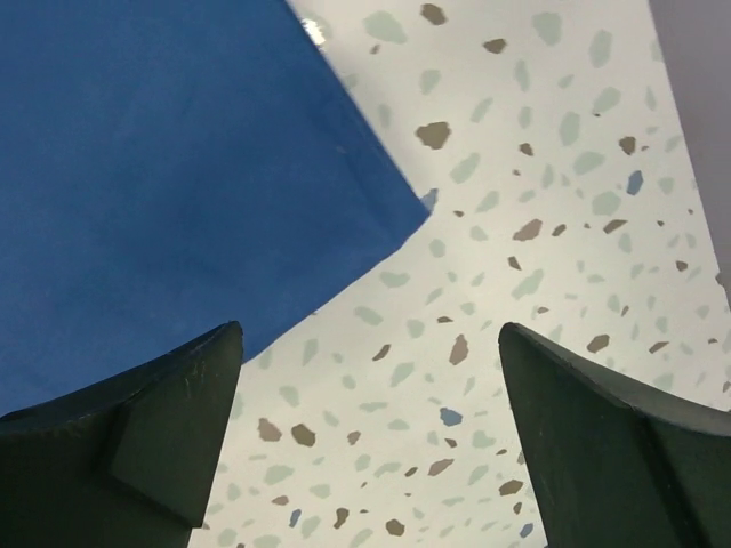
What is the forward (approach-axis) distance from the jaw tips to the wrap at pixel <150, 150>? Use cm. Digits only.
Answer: 9.6
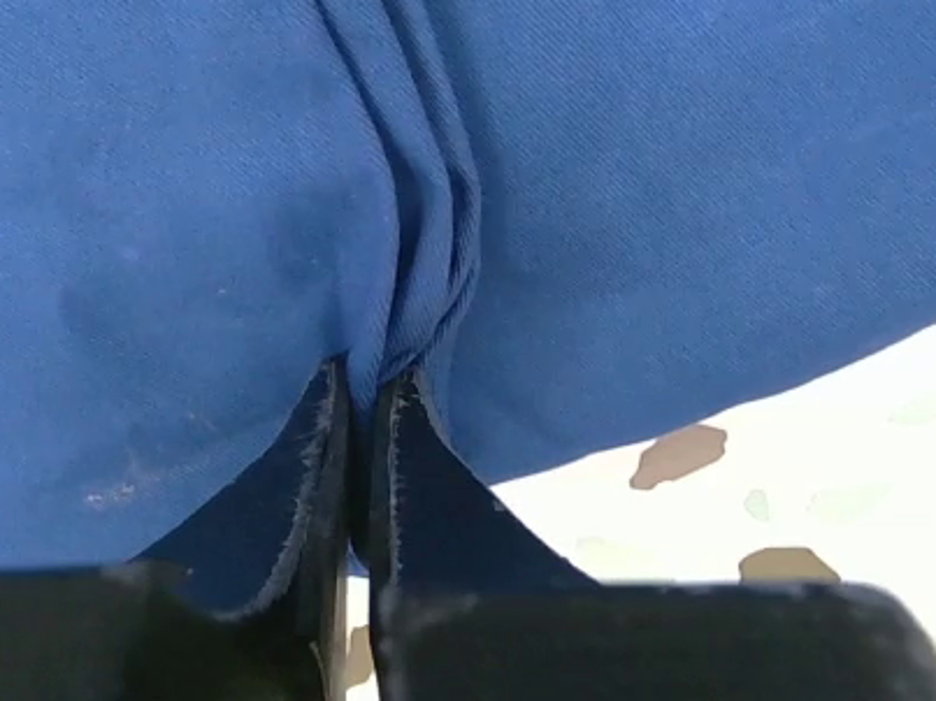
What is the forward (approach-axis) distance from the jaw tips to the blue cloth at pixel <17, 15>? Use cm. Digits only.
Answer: 4.3
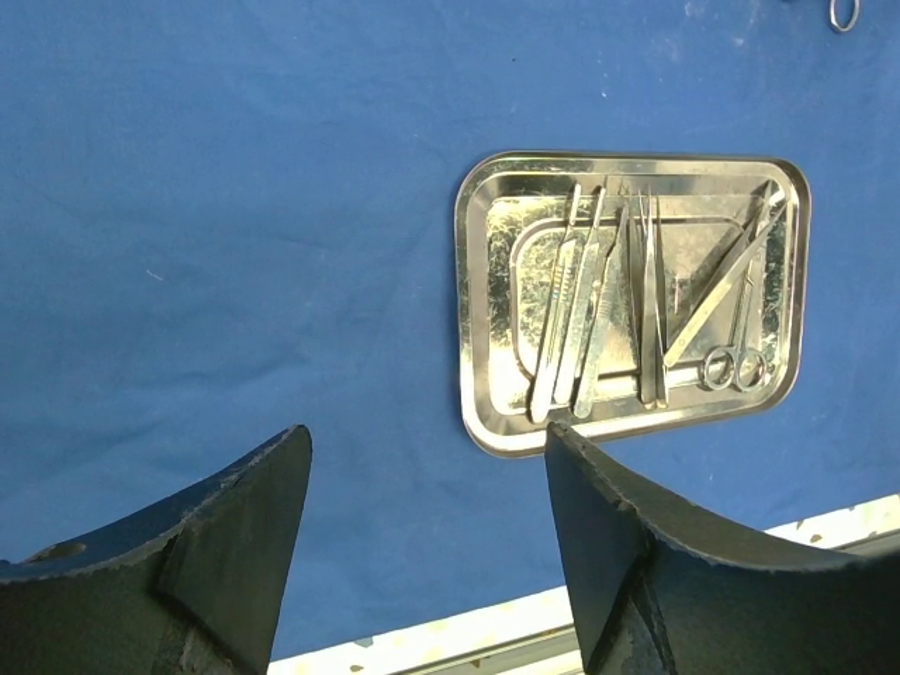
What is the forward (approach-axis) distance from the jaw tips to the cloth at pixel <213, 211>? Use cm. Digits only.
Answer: 13.0
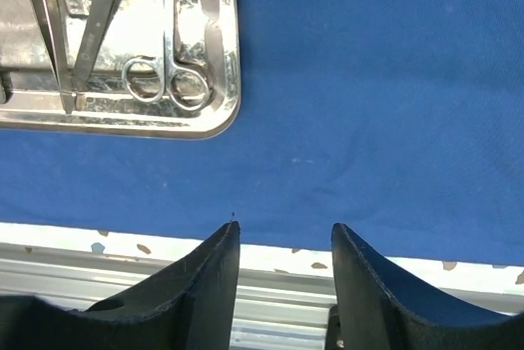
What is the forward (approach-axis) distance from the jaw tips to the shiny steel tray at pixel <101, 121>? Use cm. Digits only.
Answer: 11.4
